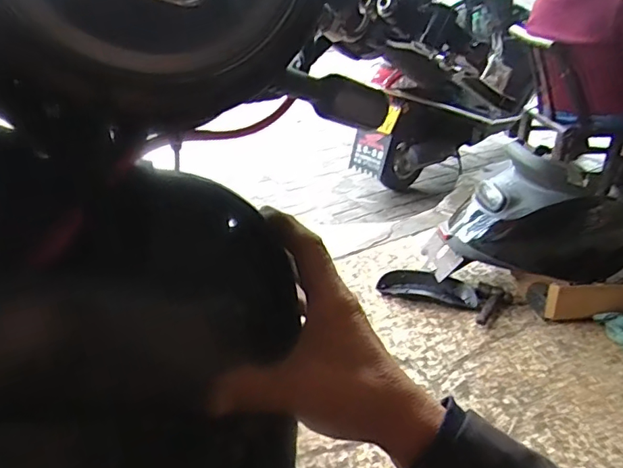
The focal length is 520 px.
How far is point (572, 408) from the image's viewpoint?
1339 mm

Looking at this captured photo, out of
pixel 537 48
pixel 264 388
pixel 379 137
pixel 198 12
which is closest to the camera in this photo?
pixel 198 12

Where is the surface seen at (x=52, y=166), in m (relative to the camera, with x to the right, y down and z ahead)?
(-0.131, -0.034, 0.265)

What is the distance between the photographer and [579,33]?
196.8 centimetres

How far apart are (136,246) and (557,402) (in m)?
1.382

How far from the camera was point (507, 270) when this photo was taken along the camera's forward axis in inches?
75.76

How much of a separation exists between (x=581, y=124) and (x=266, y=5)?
2510 millimetres

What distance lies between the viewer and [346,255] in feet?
6.875

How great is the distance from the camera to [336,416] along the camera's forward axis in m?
0.282

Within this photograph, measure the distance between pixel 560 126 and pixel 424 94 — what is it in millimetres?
713

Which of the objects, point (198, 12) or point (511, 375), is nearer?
point (198, 12)

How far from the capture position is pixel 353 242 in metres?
2.298

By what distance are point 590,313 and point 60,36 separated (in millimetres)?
1895

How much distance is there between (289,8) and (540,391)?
4.728 ft

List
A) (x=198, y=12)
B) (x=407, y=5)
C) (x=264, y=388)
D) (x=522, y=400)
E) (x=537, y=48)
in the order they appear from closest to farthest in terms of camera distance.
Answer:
1. (x=198, y=12)
2. (x=264, y=388)
3. (x=407, y=5)
4. (x=522, y=400)
5. (x=537, y=48)

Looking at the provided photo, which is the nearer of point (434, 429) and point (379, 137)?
point (434, 429)

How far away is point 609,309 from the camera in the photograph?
1.730 metres

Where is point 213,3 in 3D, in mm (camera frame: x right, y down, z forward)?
(-40, -93, 211)

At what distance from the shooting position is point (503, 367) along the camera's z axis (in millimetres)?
1479

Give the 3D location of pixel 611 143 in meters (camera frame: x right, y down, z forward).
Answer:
(1.380, -0.417, 2.401)

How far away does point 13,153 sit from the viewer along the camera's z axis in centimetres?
25.6

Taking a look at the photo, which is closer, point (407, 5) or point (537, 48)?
point (407, 5)

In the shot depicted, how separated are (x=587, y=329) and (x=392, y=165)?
150.1 centimetres
